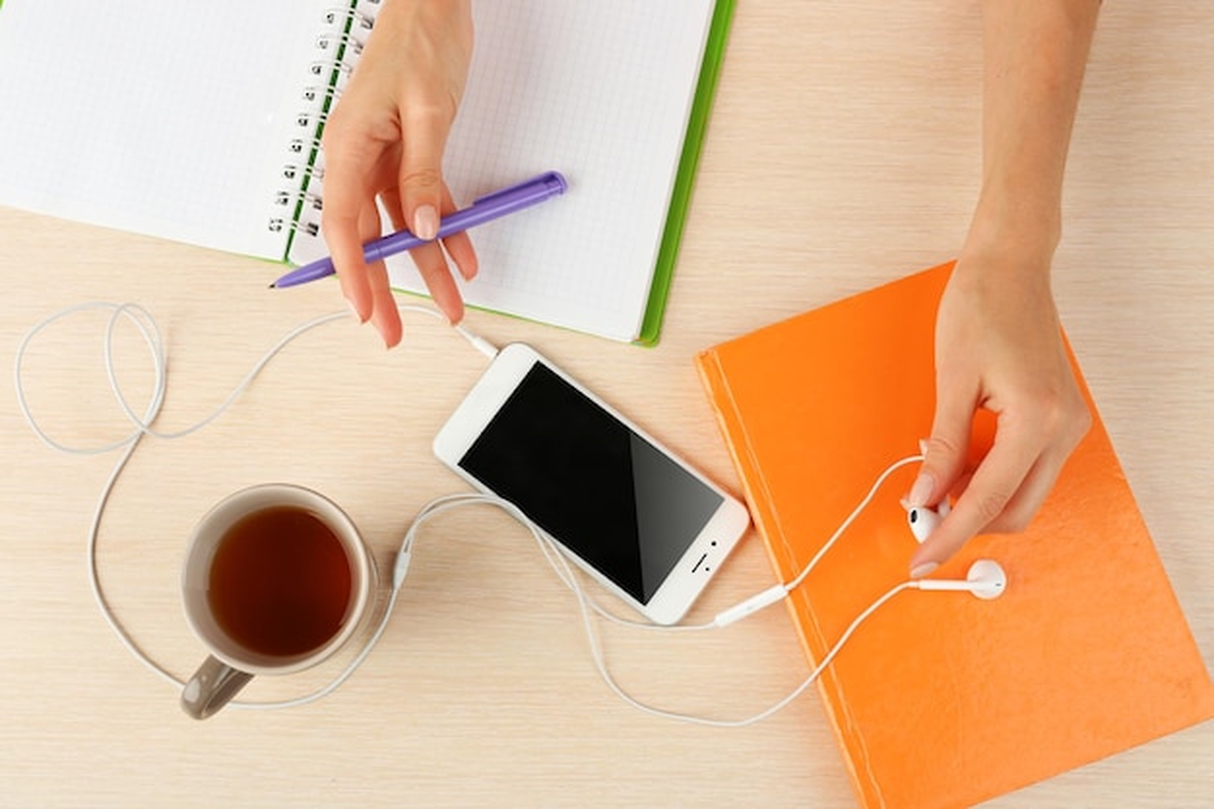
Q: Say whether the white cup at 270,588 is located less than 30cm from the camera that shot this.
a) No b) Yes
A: a
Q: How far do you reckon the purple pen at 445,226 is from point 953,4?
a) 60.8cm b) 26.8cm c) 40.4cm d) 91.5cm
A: b
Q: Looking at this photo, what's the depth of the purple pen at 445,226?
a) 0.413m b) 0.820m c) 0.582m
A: c
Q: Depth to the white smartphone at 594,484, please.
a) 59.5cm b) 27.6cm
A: a
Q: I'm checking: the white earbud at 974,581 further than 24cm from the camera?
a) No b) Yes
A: b
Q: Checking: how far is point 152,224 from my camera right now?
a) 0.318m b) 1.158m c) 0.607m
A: c
